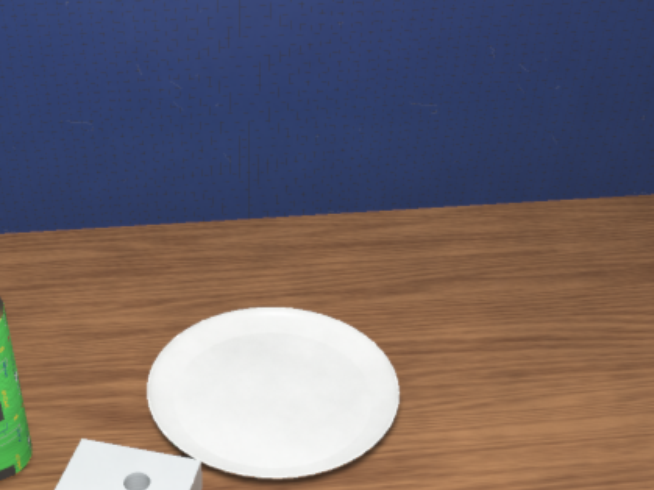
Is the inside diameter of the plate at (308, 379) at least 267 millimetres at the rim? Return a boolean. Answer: False
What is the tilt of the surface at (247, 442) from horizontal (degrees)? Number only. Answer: 0
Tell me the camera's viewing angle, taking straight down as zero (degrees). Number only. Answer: 56
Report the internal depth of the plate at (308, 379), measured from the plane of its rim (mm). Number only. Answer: 11
